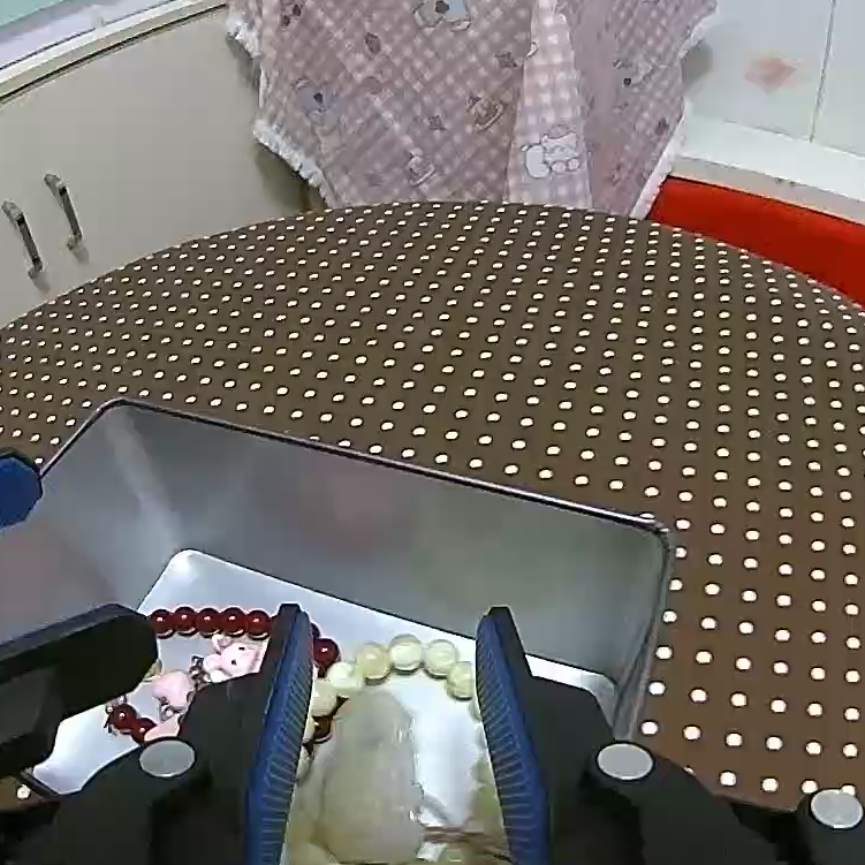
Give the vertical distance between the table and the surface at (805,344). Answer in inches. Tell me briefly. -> The surface at (805,344) is 0.0 in above the table.
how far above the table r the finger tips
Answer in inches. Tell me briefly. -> The tool tip's height over the table is 2.3 in.
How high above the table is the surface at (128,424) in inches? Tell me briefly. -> Measured up from the table, the surface at (128,424) is at 2.4 in.
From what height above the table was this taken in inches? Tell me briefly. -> The lens's height over the table is 6.9 in.
